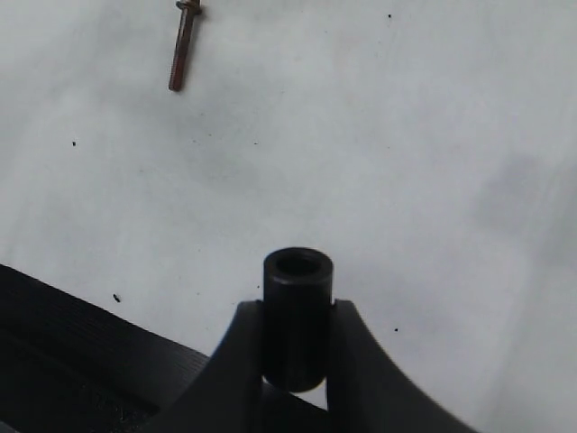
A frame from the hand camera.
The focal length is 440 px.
Taking depth into account, point (265, 89) and point (108, 211) are 16.3cm apart.
In the real scene, point (198, 91) and point (473, 316) are separated by 25.8cm, point to point.
Point (108, 211) appears at a camera distance of 36.7cm.
Of the two, point (473, 316) and point (265, 89), the one nearest the camera is point (473, 316).
In camera coordinates, point (226, 353) has a depth of 8.9cm.
The distance separating point (111, 44) and point (261, 179) is roughly 18.1cm.
The distance between the lens and point (111, 44) is 38.0cm.
The distance between the camera and point (261, 179) comes out to 33.3cm.
